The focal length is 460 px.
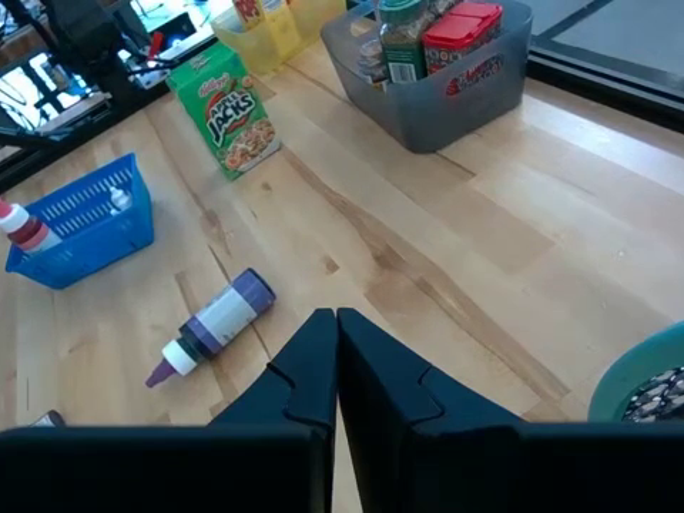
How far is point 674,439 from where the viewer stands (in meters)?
0.04

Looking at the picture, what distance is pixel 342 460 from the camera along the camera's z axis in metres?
0.29

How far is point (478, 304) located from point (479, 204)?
0.10m

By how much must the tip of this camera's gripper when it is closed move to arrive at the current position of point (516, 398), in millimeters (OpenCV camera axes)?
(103, 66, 175)

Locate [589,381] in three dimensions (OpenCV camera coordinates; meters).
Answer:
(0.143, 0.073, 0.280)

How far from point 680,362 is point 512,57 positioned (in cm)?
32.4

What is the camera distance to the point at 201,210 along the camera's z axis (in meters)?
0.50

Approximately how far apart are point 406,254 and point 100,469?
1.156ft

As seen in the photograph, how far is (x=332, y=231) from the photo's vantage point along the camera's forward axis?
418mm

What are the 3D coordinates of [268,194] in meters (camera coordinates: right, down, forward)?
(-0.078, -0.065, 0.481)

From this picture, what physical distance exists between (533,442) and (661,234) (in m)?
0.35

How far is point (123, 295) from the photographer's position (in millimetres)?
445

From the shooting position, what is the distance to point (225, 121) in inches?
18.54

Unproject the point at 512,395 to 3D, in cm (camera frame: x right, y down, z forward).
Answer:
(10.2, 8.4, 28.7)

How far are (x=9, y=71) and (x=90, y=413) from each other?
1.86 metres

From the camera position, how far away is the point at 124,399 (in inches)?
14.29

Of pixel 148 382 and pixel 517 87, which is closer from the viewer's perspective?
pixel 148 382

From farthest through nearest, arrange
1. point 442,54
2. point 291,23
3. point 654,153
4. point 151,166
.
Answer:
point 291,23
point 151,166
point 442,54
point 654,153

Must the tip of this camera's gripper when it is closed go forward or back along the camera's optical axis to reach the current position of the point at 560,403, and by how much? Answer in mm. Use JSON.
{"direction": "forward", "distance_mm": 166}

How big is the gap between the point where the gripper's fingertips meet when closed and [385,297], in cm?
25.0

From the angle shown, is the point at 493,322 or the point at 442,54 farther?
the point at 442,54

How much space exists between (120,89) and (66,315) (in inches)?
16.46

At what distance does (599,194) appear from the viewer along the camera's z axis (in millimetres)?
363

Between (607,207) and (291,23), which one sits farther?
(291,23)

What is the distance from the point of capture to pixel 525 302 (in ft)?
1.06

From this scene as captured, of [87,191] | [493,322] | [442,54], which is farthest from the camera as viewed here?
[87,191]

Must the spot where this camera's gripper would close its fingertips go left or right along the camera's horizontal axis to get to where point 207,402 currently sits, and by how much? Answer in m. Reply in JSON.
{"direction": "left", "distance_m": 0.103}
